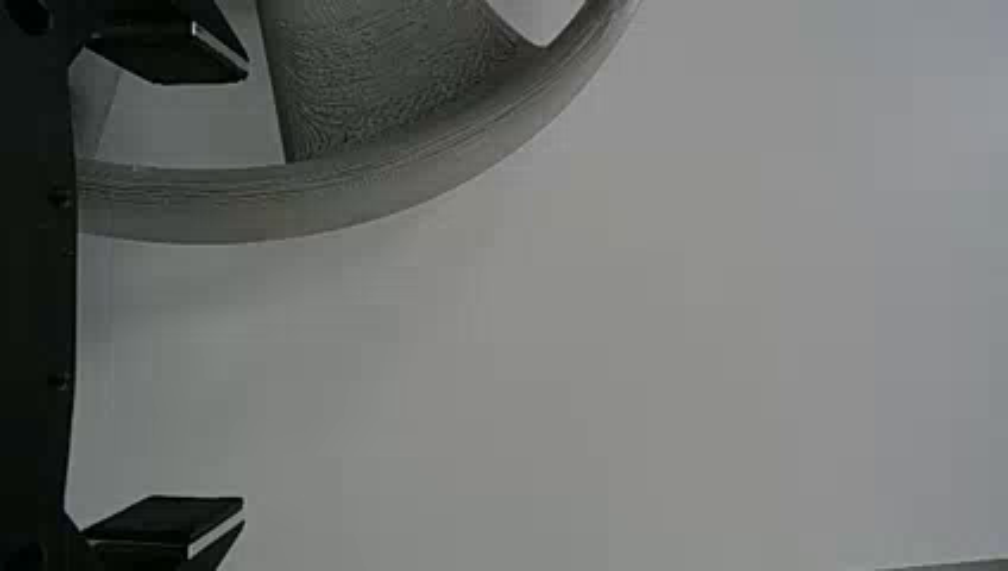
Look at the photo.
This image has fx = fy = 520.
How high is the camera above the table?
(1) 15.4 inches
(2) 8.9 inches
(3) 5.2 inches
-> (2)
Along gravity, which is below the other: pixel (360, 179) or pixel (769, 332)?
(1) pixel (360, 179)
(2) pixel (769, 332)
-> (2)
